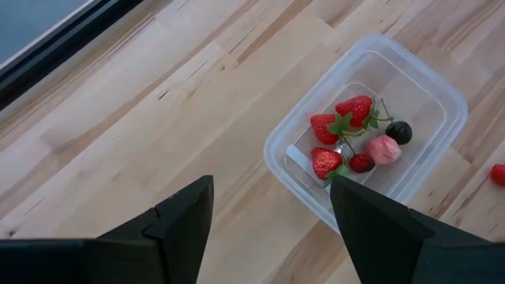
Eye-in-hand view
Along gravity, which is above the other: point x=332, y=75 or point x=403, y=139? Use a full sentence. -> The one that's higher is point x=332, y=75.
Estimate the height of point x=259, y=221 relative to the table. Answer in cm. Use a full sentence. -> Measured up from the table, point x=259, y=221 is at 0.0 cm.
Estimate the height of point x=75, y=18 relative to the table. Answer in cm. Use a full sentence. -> Measured up from the table, point x=75, y=18 is at 1.6 cm.
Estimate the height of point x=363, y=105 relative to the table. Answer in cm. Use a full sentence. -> Measured up from the table, point x=363, y=105 is at 3.1 cm.
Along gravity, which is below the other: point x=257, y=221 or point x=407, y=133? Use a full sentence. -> The one that's lower is point x=257, y=221.
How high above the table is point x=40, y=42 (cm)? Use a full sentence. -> Point x=40, y=42 is 1.7 cm above the table.
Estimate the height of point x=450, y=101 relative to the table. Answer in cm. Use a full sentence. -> Point x=450, y=101 is 5.1 cm above the table.
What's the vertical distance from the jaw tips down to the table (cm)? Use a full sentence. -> The fingertips are 15.8 cm off the table.
